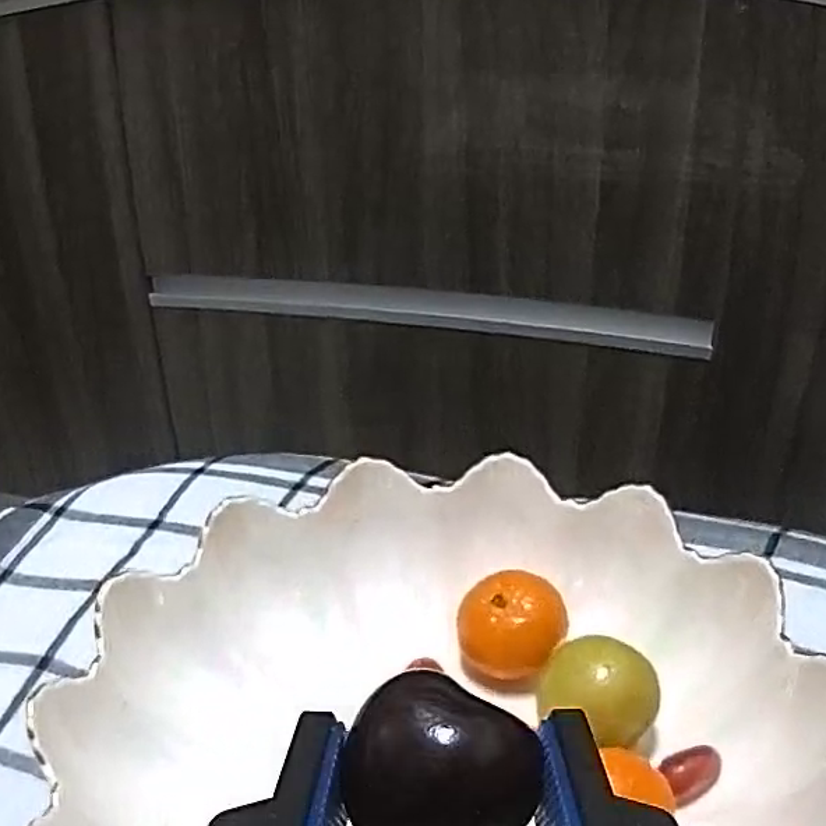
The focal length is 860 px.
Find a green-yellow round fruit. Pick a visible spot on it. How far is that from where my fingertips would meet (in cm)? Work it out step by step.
Where the fingertips would meet: at (448, 742), depth: about 12.9 cm
Green-yellow round fruit: at (593, 673), depth: about 30.7 cm
Forward = object depth - fingertip depth = 30.7 - 12.9 = 17.8 cm
Right of the fingertips: about 5.5 cm
Down from the fingertips: about 2.5 cm
Straight-line distance = sqrt(forward^2 + right^2 + down^2) = sqrt(17.8^2 + 5.5^2 + 2.5^2) = 18.8 cm
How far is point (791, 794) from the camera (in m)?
0.272
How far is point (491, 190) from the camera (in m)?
0.737
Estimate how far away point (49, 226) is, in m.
0.855
